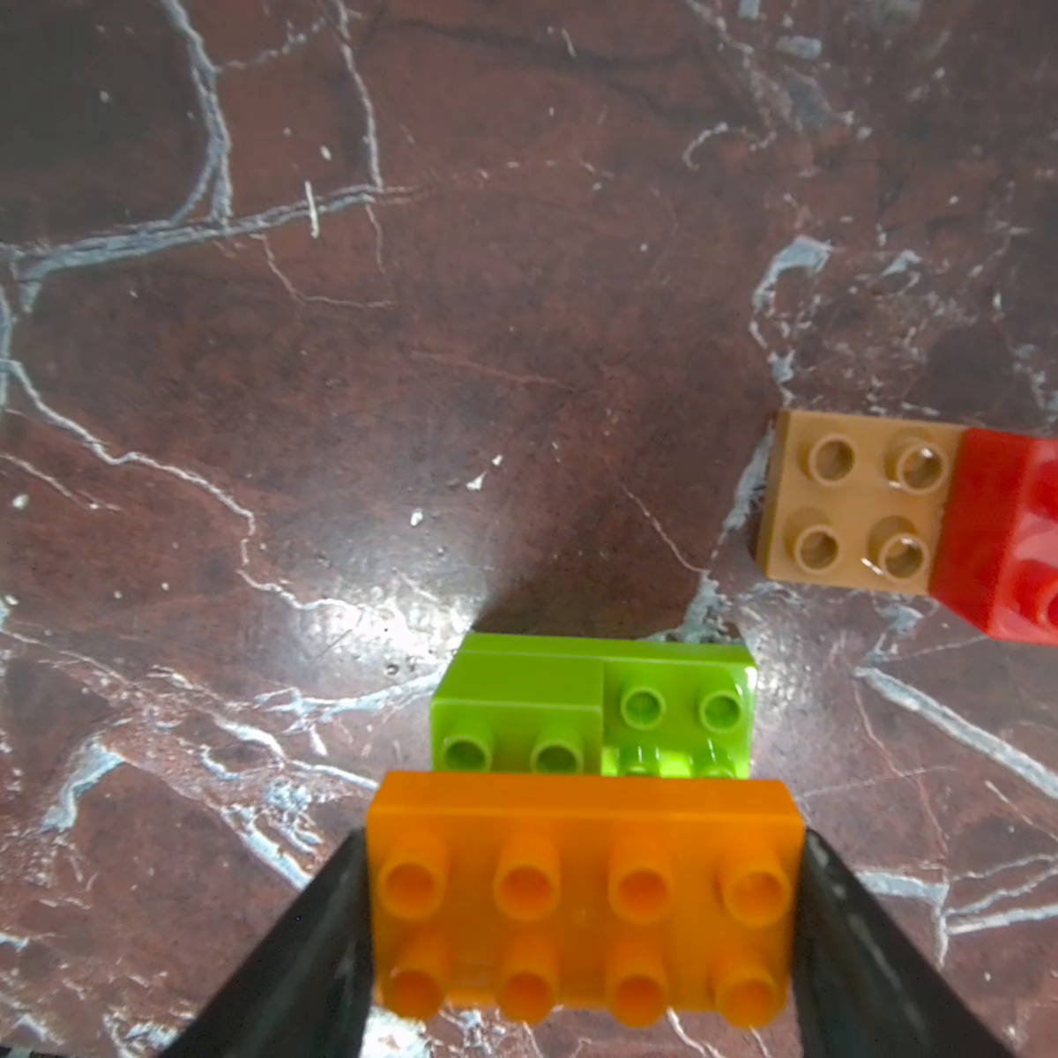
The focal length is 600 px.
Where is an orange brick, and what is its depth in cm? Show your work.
Location: (554, 890)
Edge pixels: (371, 894), (793, 906)
Size in pixels = √((793 − 371)² + (906 − 894)²) = 422 px
Actual size ≈ 5.8 cm
Depth = focal length × actual size ÷ size in pixels = 600 × 5.8 ÷ 422 = 8.2 cm
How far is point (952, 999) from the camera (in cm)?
6.2
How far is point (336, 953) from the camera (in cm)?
7.6
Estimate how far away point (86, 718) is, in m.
0.145
